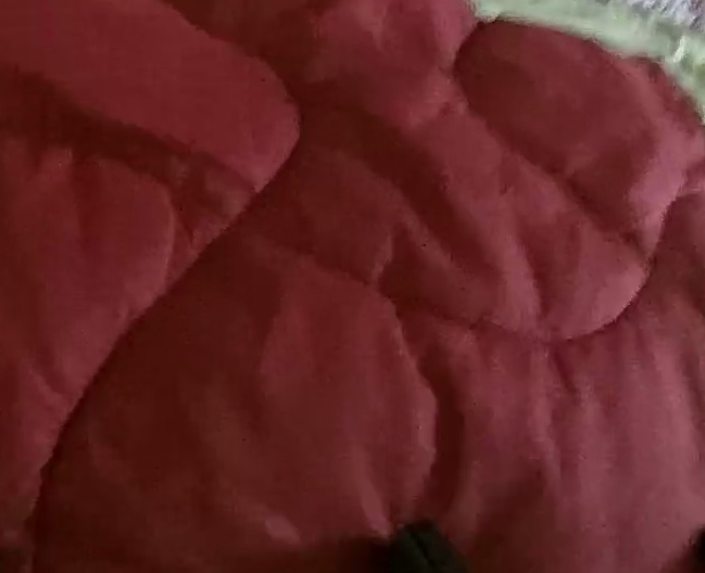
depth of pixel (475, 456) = 5 inches
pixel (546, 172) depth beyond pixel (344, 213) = 2 inches
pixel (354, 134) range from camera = 8 inches
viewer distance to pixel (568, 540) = 5 inches
